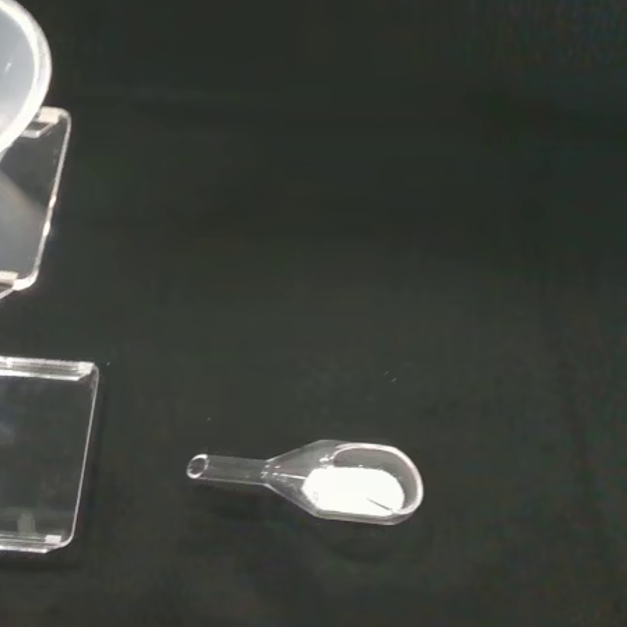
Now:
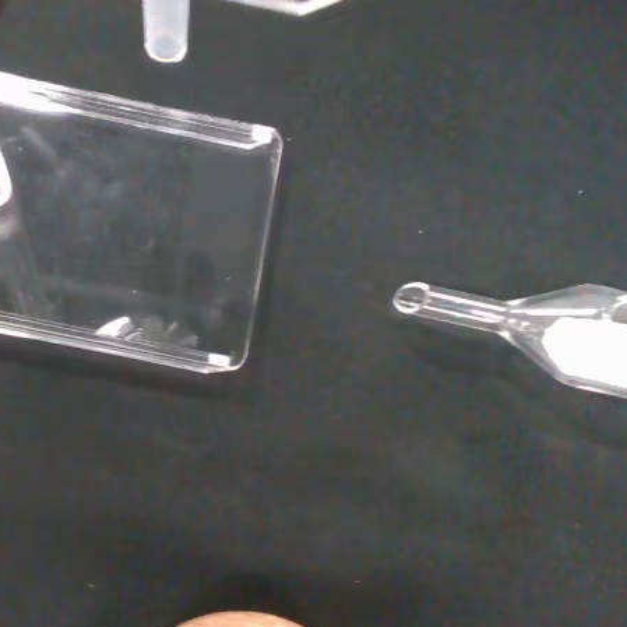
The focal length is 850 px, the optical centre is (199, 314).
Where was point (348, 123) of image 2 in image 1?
[147, 350]
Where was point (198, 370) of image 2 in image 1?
[38, 550]
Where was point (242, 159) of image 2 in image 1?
[70, 388]
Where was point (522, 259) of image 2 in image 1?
[283, 431]
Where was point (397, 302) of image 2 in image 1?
[189, 471]
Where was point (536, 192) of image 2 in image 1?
[289, 382]
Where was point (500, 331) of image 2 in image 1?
[264, 483]
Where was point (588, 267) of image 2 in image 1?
[332, 431]
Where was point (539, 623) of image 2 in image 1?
out of view
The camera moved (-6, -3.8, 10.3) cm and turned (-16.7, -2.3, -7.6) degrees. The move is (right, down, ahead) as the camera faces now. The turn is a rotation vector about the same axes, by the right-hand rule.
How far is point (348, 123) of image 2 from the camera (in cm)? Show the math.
In image 1: (147, 350)
Lens distortion: small
With the camera's turn undone = (147, 350) rotated by (16.7, 2.3, 7.6) degrees = (193, 93)
Parallax in x = 193 - 348 = -155 px
Pixels from centre = 193 - 199 = -6 px
Depth = (focal length * move right - pixels from centre * move ahead) / parallax = (850 * (-6) - (-6) * 10.3) / (-155) = (-5100 - (-61.8)) / (-155) = -5038.2 / (-155) = 32.5 cm
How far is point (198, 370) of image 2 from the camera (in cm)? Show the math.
In image 1: (38, 550)
Lens distortion: small
With the camera's turn undone = (38, 550) rotated by (16.7, 2.3, 7.6) degrees = (65, 276)
Parallax in x = 65 - 198 = -133 px
Pixels from centre = 65 - 199 = -134 px
Depth = (focal length * move right - pixels from centre * move ahead) / parallax = (850 * (-6) - (-134) * 10.3) / (-133) = (-5100 - (-1380.2)) / (-133) = -3719.8 / (-133) = 28.0 cm
